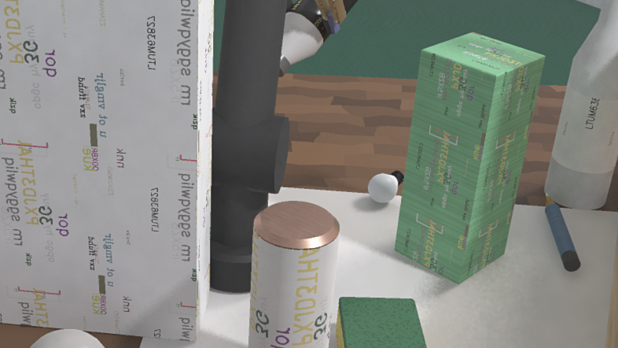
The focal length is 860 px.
I need to know which of the marker @ 561,235 and the box @ 466,153 is farther from the camera.
The marker.
I need to know which of the bottle @ 597,101 and the point at 26,145 is farther from the camera.
The bottle @ 597,101.
I need to know which of the point at 441,235 and the point at 593,179 is farther from the camera.
The point at 593,179.
I need to know which of the point at 371,183 and the point at 324,341 is farther from the camera.
The point at 371,183.
I need to know which of the point at 503,247 and the point at 16,131 is farther from the camera.
The point at 503,247.
